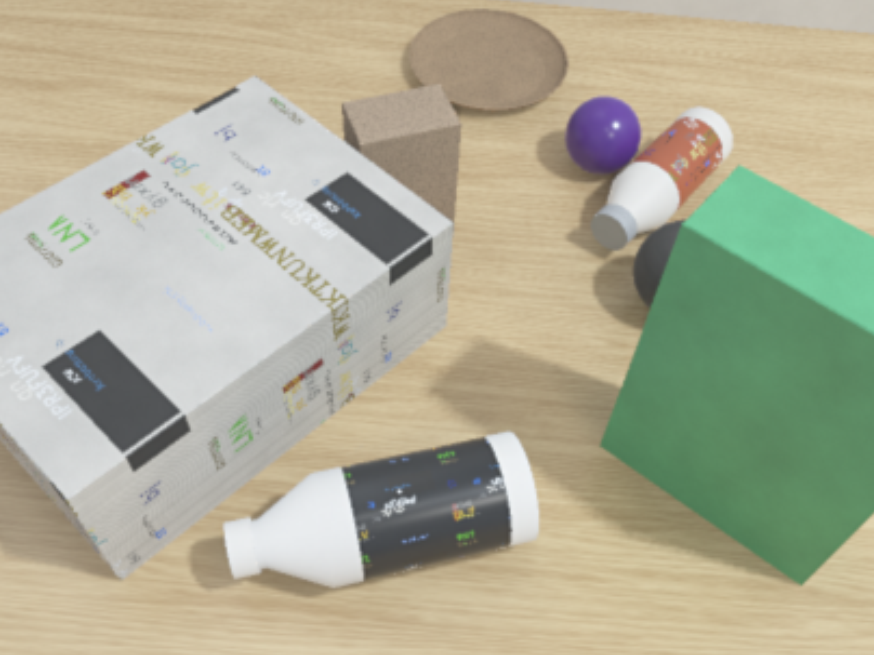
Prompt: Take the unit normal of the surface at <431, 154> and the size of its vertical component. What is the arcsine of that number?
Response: 0°.

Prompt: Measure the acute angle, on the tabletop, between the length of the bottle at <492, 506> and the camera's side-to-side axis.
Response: 15°.

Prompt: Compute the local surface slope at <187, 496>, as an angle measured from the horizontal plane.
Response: 90°.

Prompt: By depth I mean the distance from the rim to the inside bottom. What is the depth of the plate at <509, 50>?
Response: 0.9 centimetres.

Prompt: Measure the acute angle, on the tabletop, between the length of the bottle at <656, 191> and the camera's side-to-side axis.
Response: 51°.

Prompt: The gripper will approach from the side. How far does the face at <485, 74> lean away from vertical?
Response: 90°.

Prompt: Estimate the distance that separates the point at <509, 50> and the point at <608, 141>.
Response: 17.4 centimetres.

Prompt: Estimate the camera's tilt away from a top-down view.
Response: 38°.

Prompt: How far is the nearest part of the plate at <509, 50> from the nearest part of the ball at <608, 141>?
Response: 4.5 centimetres.

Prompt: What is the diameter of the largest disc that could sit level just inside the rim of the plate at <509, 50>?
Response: 12.9 centimetres.

